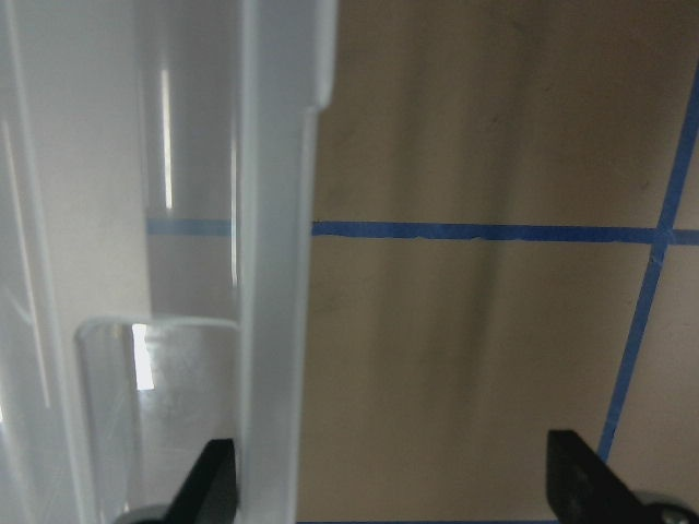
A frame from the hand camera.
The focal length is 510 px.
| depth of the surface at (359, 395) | 0.347 m |
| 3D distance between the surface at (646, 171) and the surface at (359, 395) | 0.226 m |
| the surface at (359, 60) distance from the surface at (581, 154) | 0.137 m |
